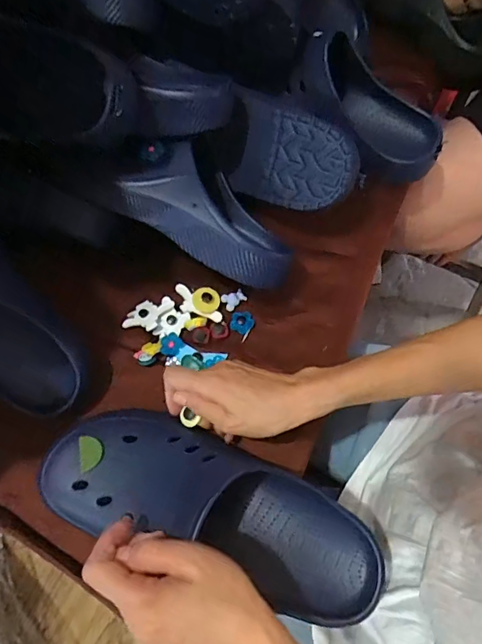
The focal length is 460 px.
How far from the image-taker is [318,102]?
53.2 cm

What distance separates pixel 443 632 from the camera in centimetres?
28.7

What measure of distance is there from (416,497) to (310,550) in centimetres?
12.4

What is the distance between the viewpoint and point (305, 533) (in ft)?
1.29

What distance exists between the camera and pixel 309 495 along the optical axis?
38.9 cm

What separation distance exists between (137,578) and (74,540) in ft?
0.52

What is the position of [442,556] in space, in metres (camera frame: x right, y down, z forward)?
(0.142, 0.165, 0.324)

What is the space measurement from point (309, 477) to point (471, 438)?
0.21 metres

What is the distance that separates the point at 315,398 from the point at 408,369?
83mm

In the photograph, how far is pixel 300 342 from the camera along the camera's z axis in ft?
1.61

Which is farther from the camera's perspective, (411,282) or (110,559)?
(411,282)

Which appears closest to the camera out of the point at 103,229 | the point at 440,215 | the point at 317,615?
the point at 317,615

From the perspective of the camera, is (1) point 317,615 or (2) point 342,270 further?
(2) point 342,270

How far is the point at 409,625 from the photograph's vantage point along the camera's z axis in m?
0.39

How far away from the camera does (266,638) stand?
11.46 inches

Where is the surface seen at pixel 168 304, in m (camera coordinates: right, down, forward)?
(-0.080, -0.019, 0.507)

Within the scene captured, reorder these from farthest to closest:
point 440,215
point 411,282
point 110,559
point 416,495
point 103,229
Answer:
point 411,282
point 440,215
point 103,229
point 416,495
point 110,559

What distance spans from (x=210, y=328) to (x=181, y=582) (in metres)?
0.26

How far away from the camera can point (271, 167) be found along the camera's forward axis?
1.598 ft

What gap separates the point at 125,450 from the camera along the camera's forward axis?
0.40 m

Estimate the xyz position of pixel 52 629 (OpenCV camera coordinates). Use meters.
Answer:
(-0.164, 0.266, 0.400)

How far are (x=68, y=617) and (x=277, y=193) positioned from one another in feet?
1.47

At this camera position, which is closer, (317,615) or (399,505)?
(317,615)
